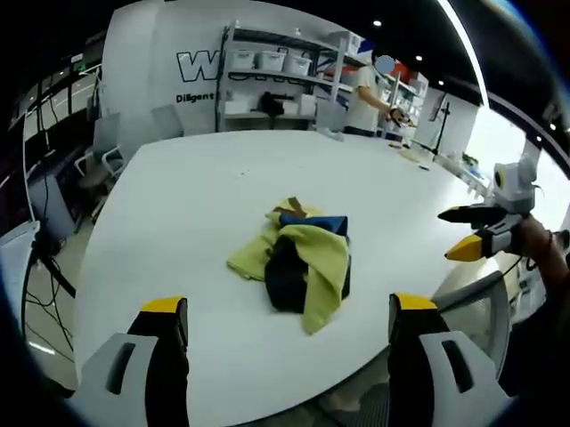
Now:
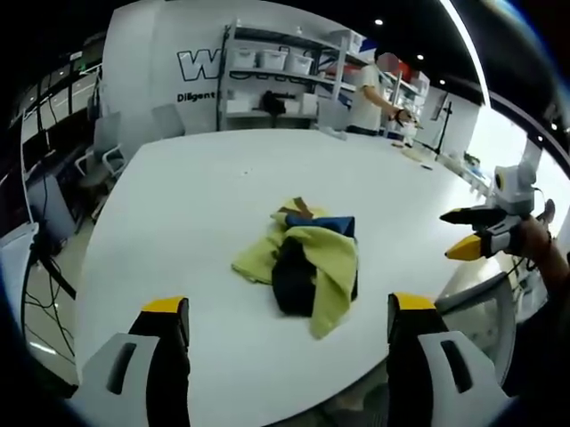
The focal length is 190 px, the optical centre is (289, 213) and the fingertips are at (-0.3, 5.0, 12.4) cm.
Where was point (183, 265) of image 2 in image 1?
[180, 264]
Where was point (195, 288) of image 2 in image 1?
[192, 287]
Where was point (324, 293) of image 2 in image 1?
[315, 290]
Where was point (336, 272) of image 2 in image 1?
[327, 270]
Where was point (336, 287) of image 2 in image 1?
[327, 285]
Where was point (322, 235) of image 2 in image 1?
[315, 233]
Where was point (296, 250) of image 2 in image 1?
[289, 248]
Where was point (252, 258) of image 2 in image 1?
[247, 255]
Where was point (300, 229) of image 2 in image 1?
[293, 228]
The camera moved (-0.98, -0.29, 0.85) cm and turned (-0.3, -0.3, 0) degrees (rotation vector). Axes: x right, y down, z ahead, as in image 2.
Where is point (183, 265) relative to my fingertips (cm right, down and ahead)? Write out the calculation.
Same point in image 1: (180, 264)
Lens distortion: too large to triangulate
Depth by eye ≈ 28.6 cm
Right of the camera ≈ -18.7 cm
Down from the camera ≈ 9.2 cm
From the fingertips = (right, down, depth) - fingertips = (-18.7, 9.2, 28.6) - (-0.3, 5.0, 12.4) = (-18.4, 4.2, 16.2) cm
Between the fingers? no
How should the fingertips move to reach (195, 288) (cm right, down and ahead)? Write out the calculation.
Same point in image 1: (192, 287)
Lens distortion: too large to triangulate
Depth by eye ≈ 25.8 cm
Right of the camera ≈ -14.9 cm
Down from the camera ≈ 12.0 cm
From the fingertips = (right, down, depth) - fingertips = (-14.9, 12.0, 25.8) - (-0.3, 5.0, 12.4) = (-14.6, 7.0, 13.4) cm
Between the fingers? no
